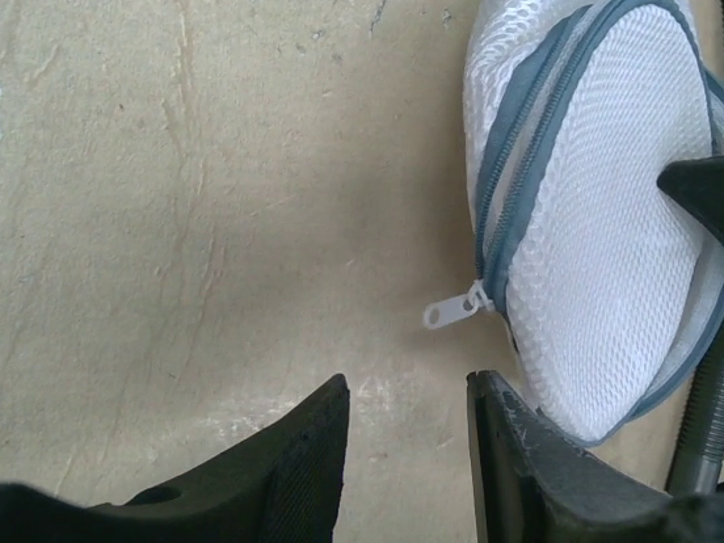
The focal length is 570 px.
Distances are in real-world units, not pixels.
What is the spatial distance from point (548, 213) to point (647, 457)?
18.8 centimetres

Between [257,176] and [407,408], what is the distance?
10.3 centimetres

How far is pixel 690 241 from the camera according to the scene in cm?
21.7

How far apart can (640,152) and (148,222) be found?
16.9 centimetres

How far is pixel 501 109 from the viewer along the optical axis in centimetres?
16.2

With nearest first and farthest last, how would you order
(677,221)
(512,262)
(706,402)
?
(512,262)
(677,221)
(706,402)

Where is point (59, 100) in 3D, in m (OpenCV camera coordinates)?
(-0.081, -0.046, 0.166)

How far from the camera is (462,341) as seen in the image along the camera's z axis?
227mm

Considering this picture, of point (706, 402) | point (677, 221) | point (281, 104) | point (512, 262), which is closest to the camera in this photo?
point (512, 262)

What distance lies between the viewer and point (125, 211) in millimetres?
175

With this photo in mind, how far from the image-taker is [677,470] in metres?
0.282

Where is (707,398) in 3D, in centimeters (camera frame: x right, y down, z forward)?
(18.5, 6.8, 27.6)

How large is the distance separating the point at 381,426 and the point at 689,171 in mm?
154

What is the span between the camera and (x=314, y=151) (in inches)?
7.71

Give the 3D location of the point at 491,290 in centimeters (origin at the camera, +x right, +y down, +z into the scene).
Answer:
(4.0, 0.6, 17.0)

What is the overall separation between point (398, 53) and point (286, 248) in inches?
3.20

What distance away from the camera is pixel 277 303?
7.68 inches

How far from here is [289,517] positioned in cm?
8.6

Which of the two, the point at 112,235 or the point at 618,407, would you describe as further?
the point at 618,407

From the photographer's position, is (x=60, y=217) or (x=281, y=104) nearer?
(x=60, y=217)

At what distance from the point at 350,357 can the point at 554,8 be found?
13.6 centimetres

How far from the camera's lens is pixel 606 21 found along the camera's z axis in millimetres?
172
